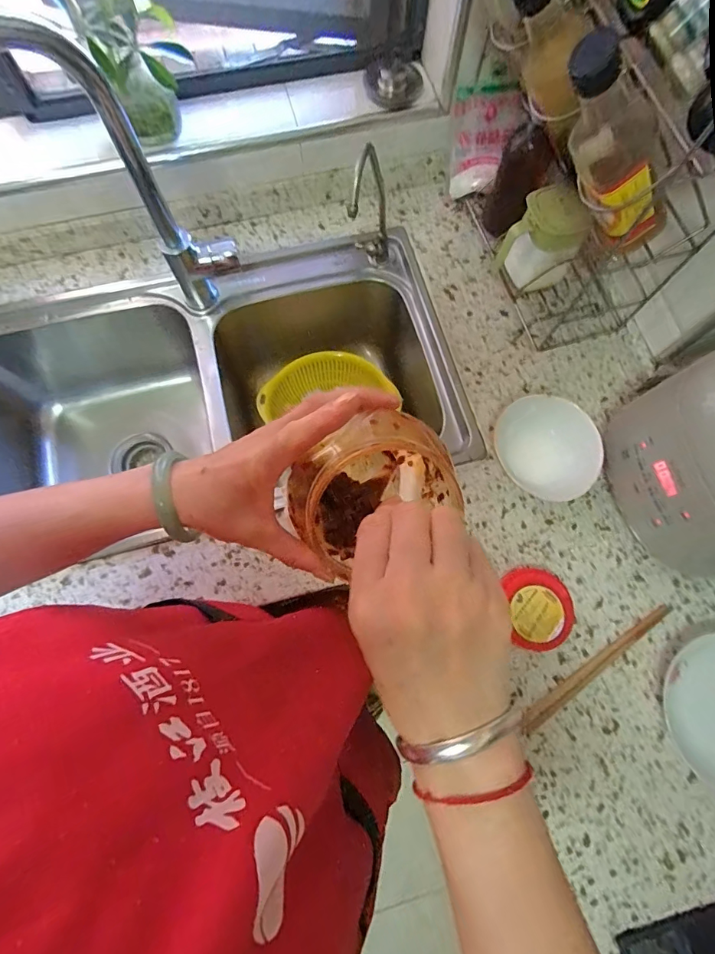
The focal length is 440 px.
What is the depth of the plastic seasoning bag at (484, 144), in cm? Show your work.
Edge pixels: (488, 79), (483, 193)
True size ≈ 16.1 cm
Size in pixels = √((488 - 483)² + (193 - 79)²) = 114 px
Distance from the camera = focal length · true size / size in pixels = 440 · 16.1 / 114 = 62.1 cm
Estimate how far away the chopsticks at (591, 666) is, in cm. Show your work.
Edge pixels: (523, 727), (665, 605)
True size ≈ 22.5 cm
Size in pixels = √((665 - 523)² + (727 - 605)²) = 187 px
Distance from the camera = focal length · true size / size in pixels = 440 · 22.5 / 187 = 52.9 cm
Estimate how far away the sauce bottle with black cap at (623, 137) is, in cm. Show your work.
Edge pixels: (609, 27), (626, 250)
True size ≈ 20.4 cm
Size in pixels = √((626 - 609)² + (250 - 27)²) = 224 px
Distance from the camera = focal length · true size / size in pixels = 440 · 20.4 / 224 = 40.1 cm
